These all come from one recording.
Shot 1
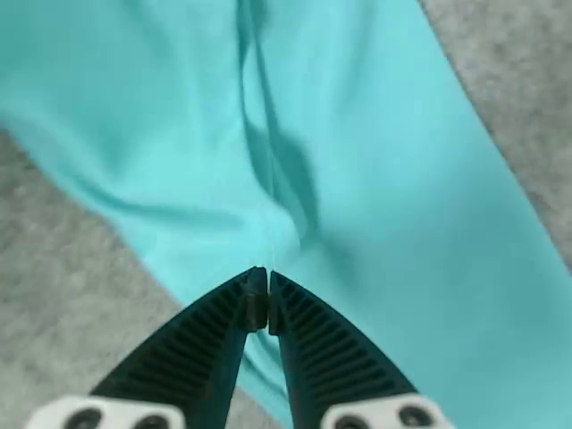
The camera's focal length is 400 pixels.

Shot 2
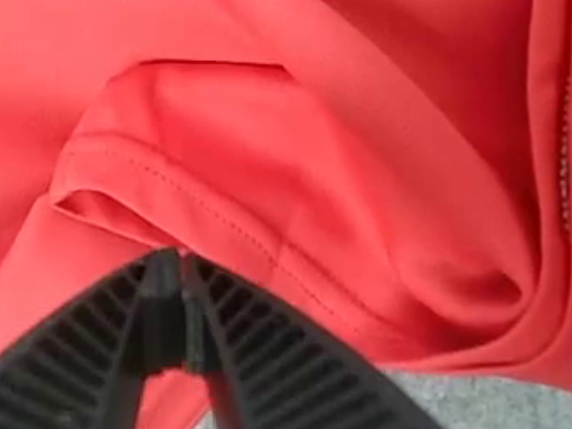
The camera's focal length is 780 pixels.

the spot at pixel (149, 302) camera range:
11.9 cm
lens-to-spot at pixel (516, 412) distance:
24.8 cm
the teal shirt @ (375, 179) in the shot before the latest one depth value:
15.5 cm
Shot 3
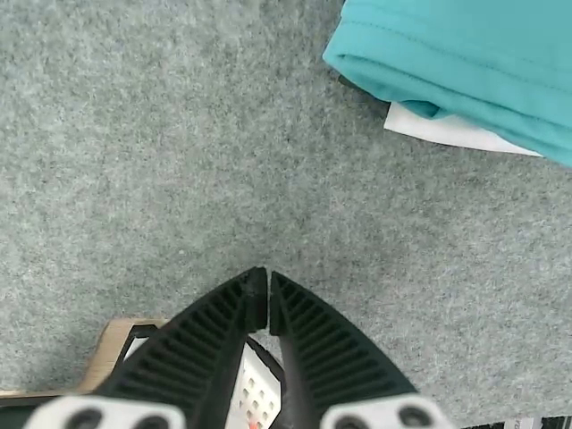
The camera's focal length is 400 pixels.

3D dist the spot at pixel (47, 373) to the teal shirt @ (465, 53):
29.5 cm
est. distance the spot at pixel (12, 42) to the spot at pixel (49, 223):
9.3 cm
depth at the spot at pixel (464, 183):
22.1 cm
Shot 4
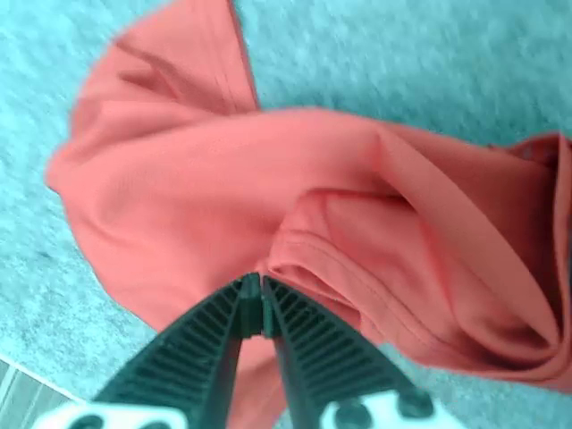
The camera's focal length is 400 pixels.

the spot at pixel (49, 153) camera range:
22.6 cm
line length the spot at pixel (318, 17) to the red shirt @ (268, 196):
9.3 cm
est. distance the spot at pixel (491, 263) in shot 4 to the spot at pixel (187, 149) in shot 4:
12.8 cm
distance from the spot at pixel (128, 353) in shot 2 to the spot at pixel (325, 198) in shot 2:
10.0 cm
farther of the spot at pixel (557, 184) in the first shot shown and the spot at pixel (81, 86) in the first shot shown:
the spot at pixel (557, 184) in the first shot shown
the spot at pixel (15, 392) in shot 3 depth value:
26.4 cm
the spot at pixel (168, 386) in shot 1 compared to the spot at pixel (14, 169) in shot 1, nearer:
the spot at pixel (168, 386) in shot 1
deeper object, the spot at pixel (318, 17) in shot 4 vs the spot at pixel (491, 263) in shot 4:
the spot at pixel (318, 17) in shot 4
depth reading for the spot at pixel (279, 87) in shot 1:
14.1 cm
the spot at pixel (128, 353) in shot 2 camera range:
11.0 cm
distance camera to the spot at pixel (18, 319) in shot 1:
17.3 cm
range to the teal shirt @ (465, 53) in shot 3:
15.0 cm
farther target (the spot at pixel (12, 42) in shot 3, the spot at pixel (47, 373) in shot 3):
the spot at pixel (47, 373) in shot 3
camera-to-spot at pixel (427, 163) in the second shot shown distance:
16.8 cm
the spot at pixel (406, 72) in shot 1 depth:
14.0 cm
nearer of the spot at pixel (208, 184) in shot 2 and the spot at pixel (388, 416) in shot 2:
the spot at pixel (388, 416) in shot 2
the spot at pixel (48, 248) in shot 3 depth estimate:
23.0 cm
